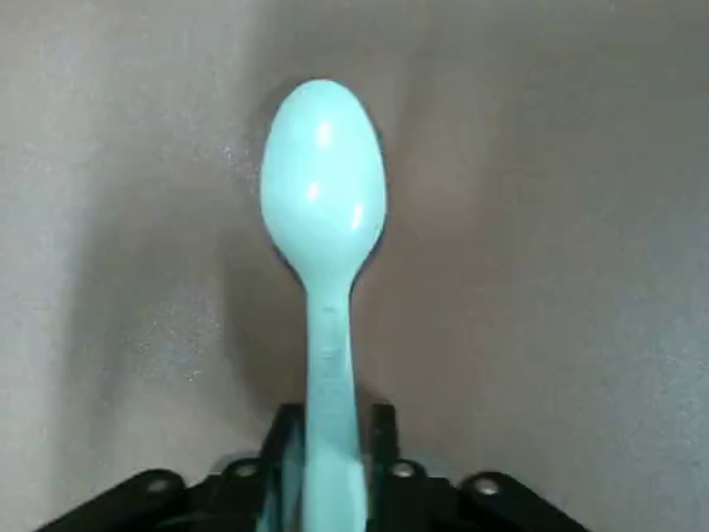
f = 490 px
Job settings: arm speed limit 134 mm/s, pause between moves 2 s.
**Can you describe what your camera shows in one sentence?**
A glossy pale mint-green spoon points away from the camera over a plain greyish-beige surface, with its handle between the black gripper jaws at the bottom edge.

**Along the viewing direction, how far away is the pale green spoon near <322, 212>, in mm?**
124

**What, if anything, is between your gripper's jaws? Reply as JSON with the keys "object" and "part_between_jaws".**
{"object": "pale green spoon", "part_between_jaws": "handle"}

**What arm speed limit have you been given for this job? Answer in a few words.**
134 mm/s

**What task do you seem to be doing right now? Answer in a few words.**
Grasping or handling a spoon

**I'd like the distance from the camera to pixel <540, 347>. Report lengths in mm.**
149

